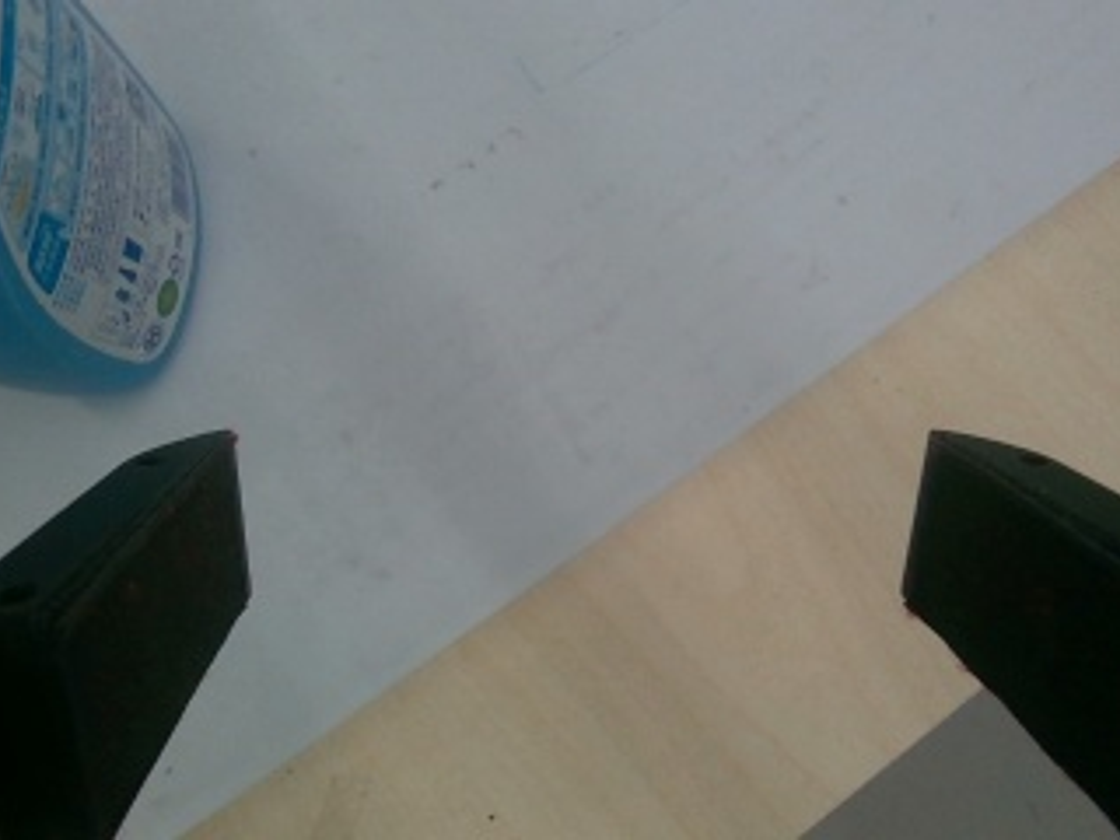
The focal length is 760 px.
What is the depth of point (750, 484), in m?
0.248
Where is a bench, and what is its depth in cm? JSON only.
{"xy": [747, 579], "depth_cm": 24.5}
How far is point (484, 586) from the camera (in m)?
0.249
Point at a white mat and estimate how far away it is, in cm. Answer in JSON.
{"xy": [502, 264], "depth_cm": 25.3}
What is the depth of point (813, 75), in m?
0.253
